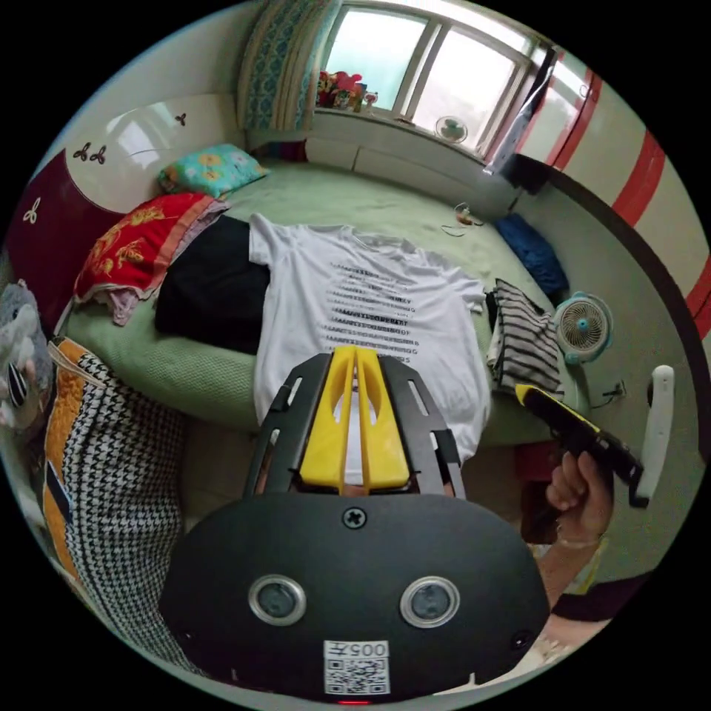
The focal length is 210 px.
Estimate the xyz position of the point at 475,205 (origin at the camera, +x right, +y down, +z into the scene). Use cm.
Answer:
(92.6, -122.7, 119.8)

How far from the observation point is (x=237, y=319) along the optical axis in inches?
14.68

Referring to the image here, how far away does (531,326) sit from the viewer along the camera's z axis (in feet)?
1.430

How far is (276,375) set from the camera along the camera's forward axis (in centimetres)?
37.0

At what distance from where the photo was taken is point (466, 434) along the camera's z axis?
1.337ft

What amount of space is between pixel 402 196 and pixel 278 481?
54.41 inches

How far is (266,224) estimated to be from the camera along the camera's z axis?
1.492 ft

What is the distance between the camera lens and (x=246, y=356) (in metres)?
0.378

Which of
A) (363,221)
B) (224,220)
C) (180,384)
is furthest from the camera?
(363,221)

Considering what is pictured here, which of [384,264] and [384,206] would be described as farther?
[384,206]

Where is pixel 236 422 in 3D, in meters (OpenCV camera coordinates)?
(-0.255, 0.128, 0.376)

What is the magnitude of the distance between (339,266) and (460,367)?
405 millimetres

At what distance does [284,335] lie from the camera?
0.407 meters

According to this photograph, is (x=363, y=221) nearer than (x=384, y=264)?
No

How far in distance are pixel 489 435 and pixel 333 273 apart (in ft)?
1.887

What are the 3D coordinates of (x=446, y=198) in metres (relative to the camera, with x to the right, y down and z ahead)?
(0.664, -1.233, 1.193)

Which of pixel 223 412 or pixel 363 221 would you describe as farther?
pixel 363 221

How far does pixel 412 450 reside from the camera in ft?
0.227

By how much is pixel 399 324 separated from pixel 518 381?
325mm

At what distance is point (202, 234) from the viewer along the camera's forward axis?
375 mm

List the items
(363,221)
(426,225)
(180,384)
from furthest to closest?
(426,225) → (363,221) → (180,384)

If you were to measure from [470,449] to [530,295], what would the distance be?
2.849 feet

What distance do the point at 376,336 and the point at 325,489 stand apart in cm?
41.1
